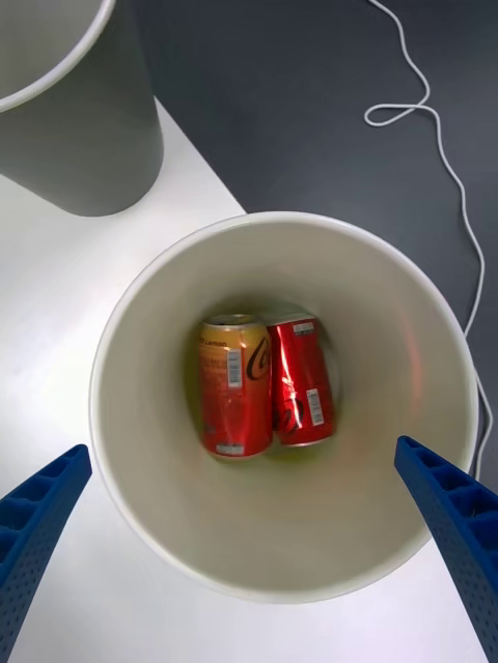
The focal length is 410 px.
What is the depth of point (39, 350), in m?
0.459
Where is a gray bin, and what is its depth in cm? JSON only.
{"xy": [88, 155], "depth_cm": 32.0}
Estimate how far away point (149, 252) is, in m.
0.468
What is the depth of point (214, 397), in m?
0.338
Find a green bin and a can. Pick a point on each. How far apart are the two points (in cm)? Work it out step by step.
Green bin: pixel (135, 498), depth ≈ 22.6 cm
Can: pixel (234, 390), depth ≈ 33.6 cm
Difference in the image plane ≈ 7.0 cm
Depth difference = 33.6 − 22.6 = 11.0 cm
Straight-line distance = √(difference in the image plane² + depth difference²) = √(7.0² + 11.0²) = 13.0 cm
